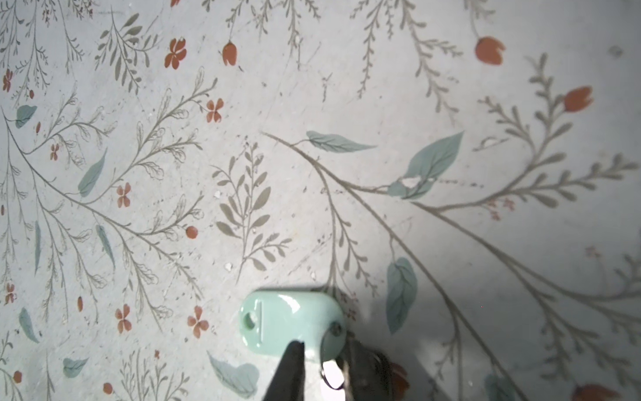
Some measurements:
### What depth would a depth sensor at the camera report for the point at x=63, y=88? I need it in cm. Round it. Return JSON.
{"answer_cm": 21}

### Is the point at x=21, y=212 or is the point at x=281, y=17 the farther one from the camera? Return JSON.
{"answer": "point at x=21, y=212"}

### Does the point at x=183, y=80 or the point at x=379, y=229 sit farther from the camera? Return JSON.
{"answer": "point at x=183, y=80"}

### Estimate how far from the lens the point at x=391, y=37 is. I need it in cm. Round it. Return JSON.
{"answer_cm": 11}

